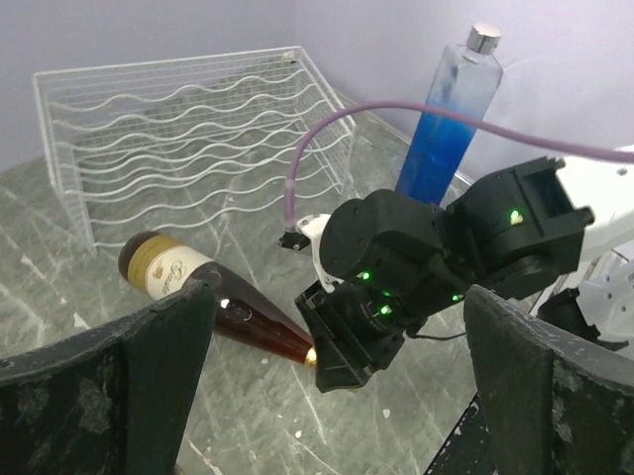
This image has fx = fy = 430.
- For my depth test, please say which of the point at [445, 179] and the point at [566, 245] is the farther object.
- The point at [445, 179].
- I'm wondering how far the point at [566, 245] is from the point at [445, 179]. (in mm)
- 367 millimeters.
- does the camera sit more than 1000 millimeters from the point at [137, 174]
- No.
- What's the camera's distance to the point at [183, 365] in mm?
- 125 millimeters.
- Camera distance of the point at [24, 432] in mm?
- 68 millimeters.
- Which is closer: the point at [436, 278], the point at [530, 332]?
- The point at [530, 332].
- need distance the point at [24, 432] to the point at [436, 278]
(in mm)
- 265 millimeters.
